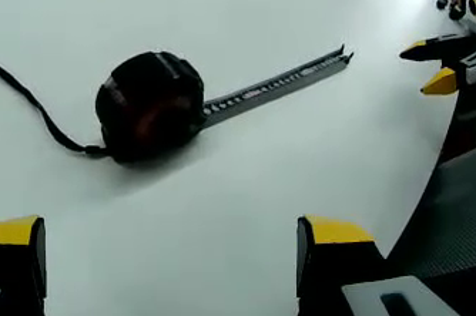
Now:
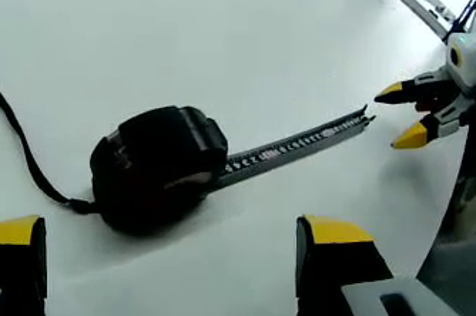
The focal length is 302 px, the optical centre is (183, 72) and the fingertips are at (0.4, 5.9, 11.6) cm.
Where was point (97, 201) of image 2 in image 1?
[106, 143]
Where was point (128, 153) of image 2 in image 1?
[122, 91]
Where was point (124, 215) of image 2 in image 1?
[128, 150]
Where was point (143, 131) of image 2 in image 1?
[131, 70]
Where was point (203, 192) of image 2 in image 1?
[194, 127]
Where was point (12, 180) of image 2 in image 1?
[36, 142]
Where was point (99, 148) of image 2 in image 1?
[99, 95]
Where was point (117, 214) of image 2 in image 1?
[122, 149]
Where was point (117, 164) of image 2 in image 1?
[115, 103]
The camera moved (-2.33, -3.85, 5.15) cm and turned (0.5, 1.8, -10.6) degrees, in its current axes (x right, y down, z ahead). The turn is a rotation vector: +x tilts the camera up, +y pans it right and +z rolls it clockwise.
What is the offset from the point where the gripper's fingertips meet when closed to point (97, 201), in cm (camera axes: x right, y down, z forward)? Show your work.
Same point in image 1: (106, 143)
Lens distortion: too large to triangulate
Estimated depth ~ 18.4 cm
Right of the camera ~ -5.8 cm
Down from the camera ~ 8.7 cm
Offset = (right, down, depth) - fingertips = (-5.8, 8.7, 18.4) - (0.4, 5.9, 11.6) = (-6.2, 2.8, 6.8) cm
Between the fingers? no
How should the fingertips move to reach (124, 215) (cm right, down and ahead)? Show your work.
Same point in image 1: (128, 150)
Lens distortion: too large to triangulate
Estimated depth ~ 17.8 cm
Right of the camera ~ -3.8 cm
Down from the camera ~ 9.3 cm
Offset = (right, down, depth) - fingertips = (-3.8, 9.3, 17.8) - (0.4, 5.9, 11.6) = (-4.2, 3.4, 6.2) cm
Between the fingers? no
